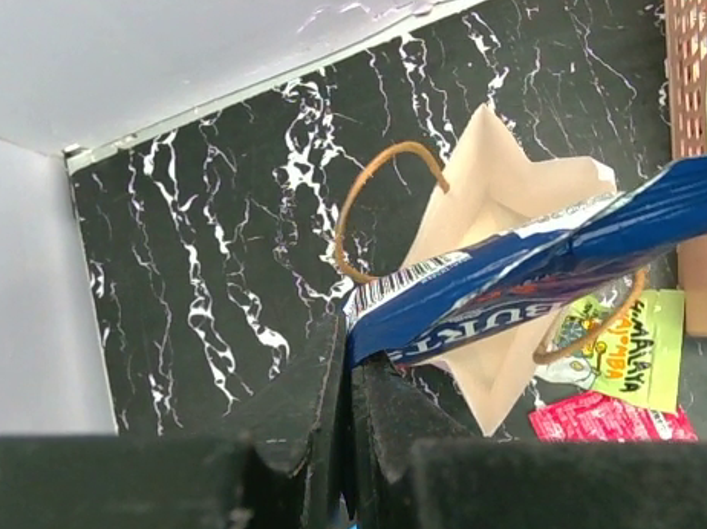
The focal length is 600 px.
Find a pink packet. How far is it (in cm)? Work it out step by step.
Position in the image: (591, 416)
Edge pixels: (528, 416), (686, 416)
Size in pixels = 686 - 528 = 158 px
Actual size ~ 11.3 cm
Depth = focal length * actual size / size in pixels = 600 * 11.3 / 158 = 42.9 cm
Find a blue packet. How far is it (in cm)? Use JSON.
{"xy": [455, 298], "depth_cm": 11.7}
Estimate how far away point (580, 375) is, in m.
0.46
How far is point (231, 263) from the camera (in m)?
0.56
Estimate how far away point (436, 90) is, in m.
0.53
